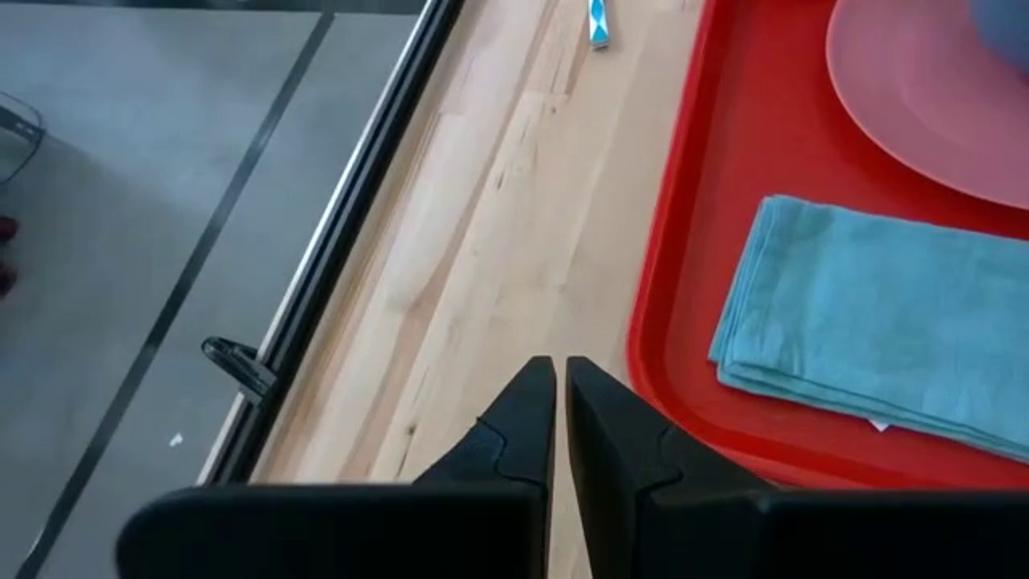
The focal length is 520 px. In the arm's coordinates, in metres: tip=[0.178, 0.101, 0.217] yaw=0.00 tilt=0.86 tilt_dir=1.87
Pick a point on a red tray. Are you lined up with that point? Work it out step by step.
Red tray: pixel (684, 240)
Going straight down, the gripper lands at: (660, 489)
Gap right in the picture ≈ 0.034 m
Gap up in the picture ≈ 0.153 m
Picture right, in the arm's axes = (cos(yaw), sin(yaw)) = (cos(0.00), sin(0.00)) = (1.000, 0.000)
Picture up, in the arm's axes = (-sin(yaw), cos(yaw)) = (0.000, 1.000)
Move = gap right × picture right + gap up × picture up = 0.034 × (1.000, 0.000) + 0.153 × (0.000, 1.000) = (0.034, 0.153) m
Target = tip + move = (0.178, 0.101) + (0.034, 0.153) = (0.212, 0.254) m
Length of the move = √(0.034² + 0.153²) = 0.157 m
Lined up (within 0.02 m)? 0.157 ≥ 0.02, so no
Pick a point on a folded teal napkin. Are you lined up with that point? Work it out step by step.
Folded teal napkin: pixel (877, 330)
Going straight down, the gripper lands at: (660, 489)
Gap right in the picture ≈ 0.128 m
Gap up in the picture ≈ 0.078 m
Picture right, in the arm's axes = (cos(yaw), sin(yaw)) = (cos(0.00), sin(0.00)) = (1.000, 0.000)
Picture up, in the arm's axes = (-sin(yaw), cos(yaw)) = (0.000, 1.000)
Move = gap right × picture right + gap up × picture up = 0.128 × (1.000, 0.000) + 0.078 × (0.000, 1.000) = (0.128, 0.078) m
Target = tip + move = (0.178, 0.101) + (0.128, 0.078) = (0.306, 0.179) m
Length of the move = √(0.128² + 0.078²) = 0.150 m
Lined up (within 0.02 m)? 0.150 ≥ 0.02, so no
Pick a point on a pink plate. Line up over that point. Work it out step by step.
Pink plate: pixel (933, 81)
Going straight down, the gripper lands at: (660, 489)
Gap right in the picture ≈ 0.203 m
Gap up in the picture ≈ 0.241 m
Picture right, in the arm's axes = (cos(yaw), sin(yaw)) = (cos(0.00), sin(0.00)) = (1.000, 0.000)
Picture up, in the arm's axes = (-sin(yaw), cos(yaw)) = (0.000, 1.000)
Move = gap right × picture right + gap up × picture up = 0.203 × (1.000, 0.000) + 0.241 × (0.000, 1.000) = (0.203, 0.241) m
Target = tip + move = (0.178, 0.101) + (0.203, 0.241) = (0.381, 0.342) m
Length of the move = √(0.203² + 0.241²) = 0.315 m
Lined up to begin with (within 0.02 m)? 0.315 ≥ 0.02, so no
